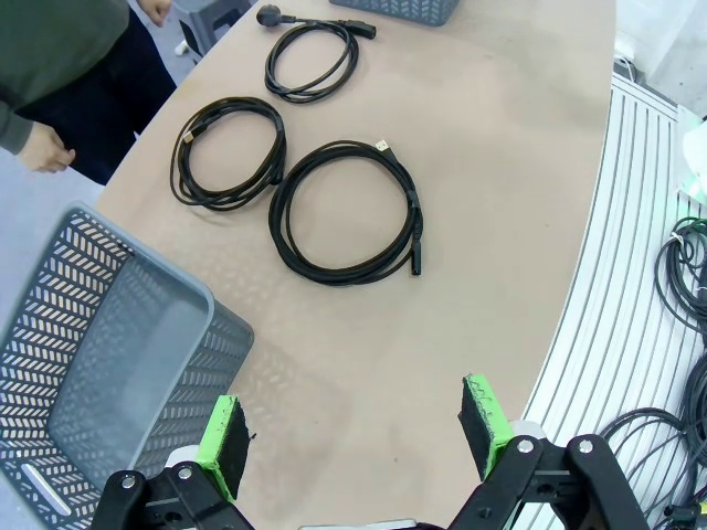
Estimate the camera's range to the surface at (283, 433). Approx. 15 inches.
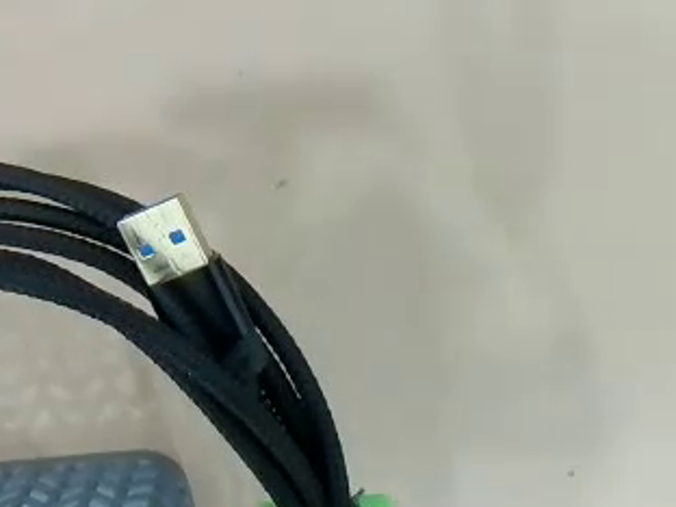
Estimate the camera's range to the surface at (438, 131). Approx. 12 inches.
